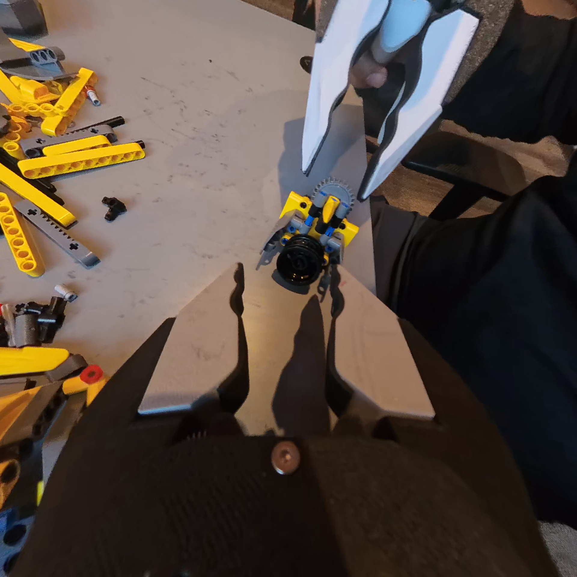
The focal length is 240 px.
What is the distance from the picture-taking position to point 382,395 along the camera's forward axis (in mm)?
65

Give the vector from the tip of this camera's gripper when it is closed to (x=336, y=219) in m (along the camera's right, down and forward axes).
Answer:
(0.032, -0.030, 0.007)

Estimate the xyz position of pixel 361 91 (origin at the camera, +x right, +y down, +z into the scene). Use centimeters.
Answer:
(8.2, -21.9, 27.0)

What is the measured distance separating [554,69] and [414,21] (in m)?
0.219

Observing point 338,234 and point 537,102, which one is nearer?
point 338,234

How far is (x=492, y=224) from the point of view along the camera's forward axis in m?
0.247

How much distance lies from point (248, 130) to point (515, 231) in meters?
0.259

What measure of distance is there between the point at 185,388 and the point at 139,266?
0.397 feet

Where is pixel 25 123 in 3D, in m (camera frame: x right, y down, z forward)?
(-0.178, -0.111, 0.163)

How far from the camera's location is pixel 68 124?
0.177 meters

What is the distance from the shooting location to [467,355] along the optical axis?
0.218 metres

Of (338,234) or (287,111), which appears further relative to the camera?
(287,111)

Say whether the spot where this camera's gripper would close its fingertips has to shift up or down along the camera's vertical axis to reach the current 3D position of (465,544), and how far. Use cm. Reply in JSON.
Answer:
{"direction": "down", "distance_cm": 5.7}

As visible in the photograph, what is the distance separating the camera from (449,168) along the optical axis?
35.1 centimetres

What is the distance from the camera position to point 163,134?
19.8cm

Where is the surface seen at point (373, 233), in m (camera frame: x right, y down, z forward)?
(0.117, -0.076, 0.335)

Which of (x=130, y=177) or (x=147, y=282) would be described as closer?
(x=147, y=282)

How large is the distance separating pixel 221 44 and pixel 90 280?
28.0 cm

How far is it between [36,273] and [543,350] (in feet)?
1.116

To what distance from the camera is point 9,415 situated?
89 mm

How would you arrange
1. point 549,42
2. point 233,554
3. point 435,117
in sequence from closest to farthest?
1. point 233,554
2. point 435,117
3. point 549,42

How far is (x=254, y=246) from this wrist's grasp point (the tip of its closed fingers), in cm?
4.5

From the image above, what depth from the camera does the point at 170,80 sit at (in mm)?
219

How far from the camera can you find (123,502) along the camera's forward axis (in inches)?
1.72

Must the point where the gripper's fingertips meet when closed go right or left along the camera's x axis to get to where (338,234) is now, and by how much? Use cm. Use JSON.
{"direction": "right", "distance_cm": 3.7}

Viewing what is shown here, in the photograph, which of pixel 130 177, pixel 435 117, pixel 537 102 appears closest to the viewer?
pixel 435 117

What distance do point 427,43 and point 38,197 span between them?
0.791 feet
